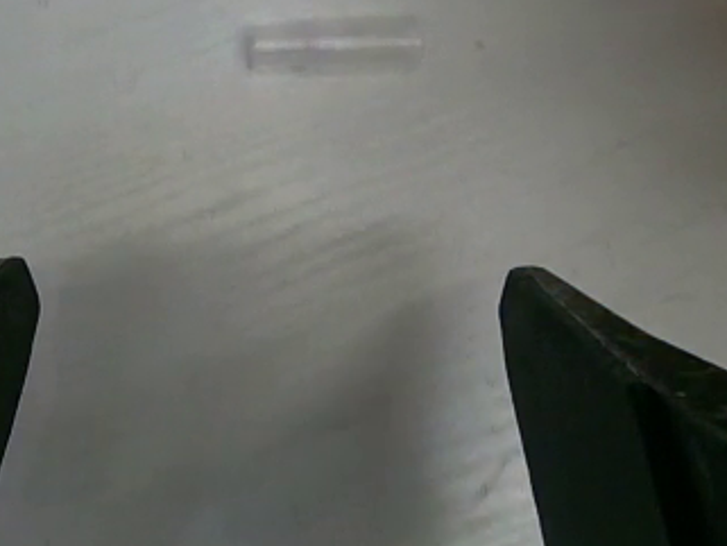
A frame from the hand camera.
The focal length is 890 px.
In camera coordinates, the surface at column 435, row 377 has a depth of 17.7 centimetres.
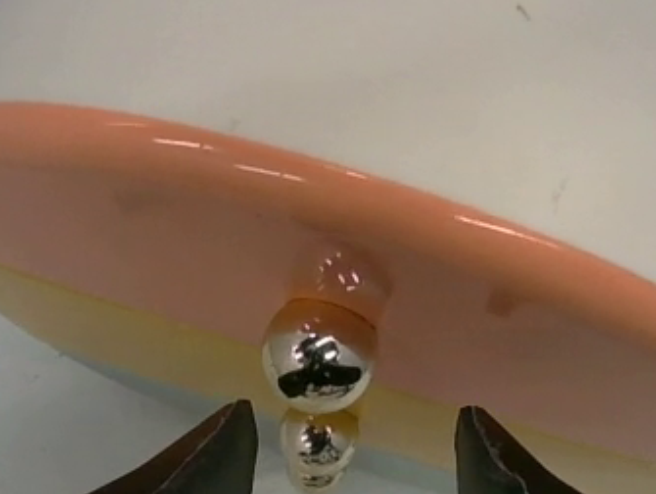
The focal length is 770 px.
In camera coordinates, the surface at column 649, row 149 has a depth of 12.5 centimetres.
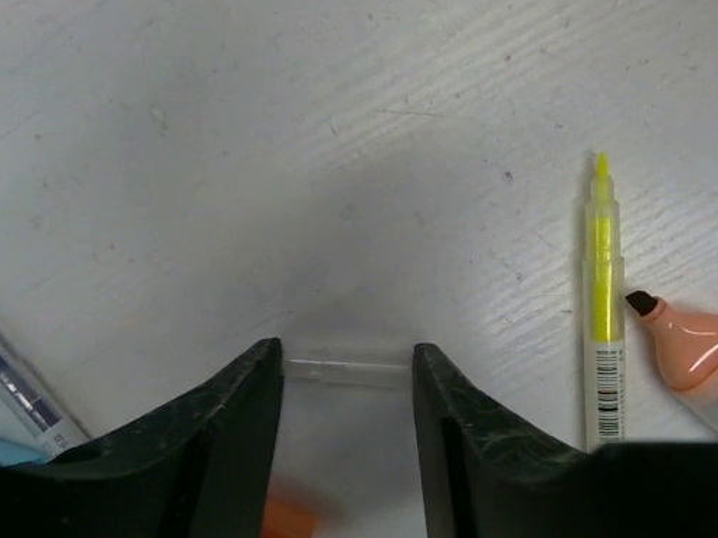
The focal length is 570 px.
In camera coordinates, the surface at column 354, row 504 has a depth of 16.0 centimetres.
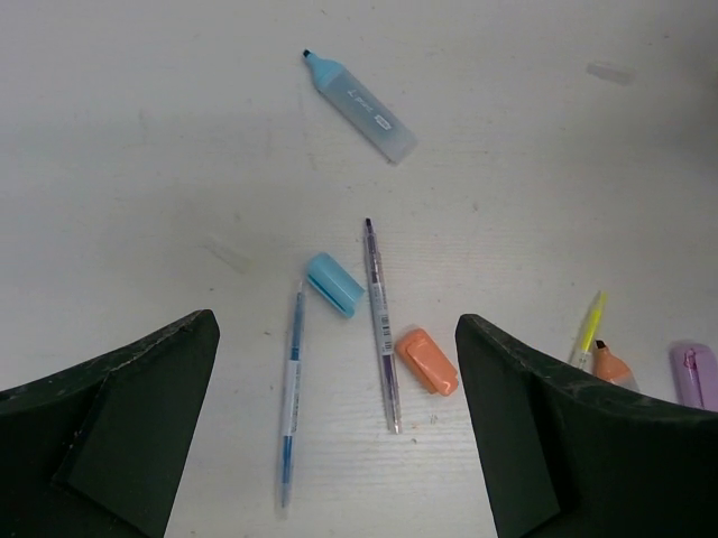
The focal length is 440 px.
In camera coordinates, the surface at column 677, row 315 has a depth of 31.8 centimetres.
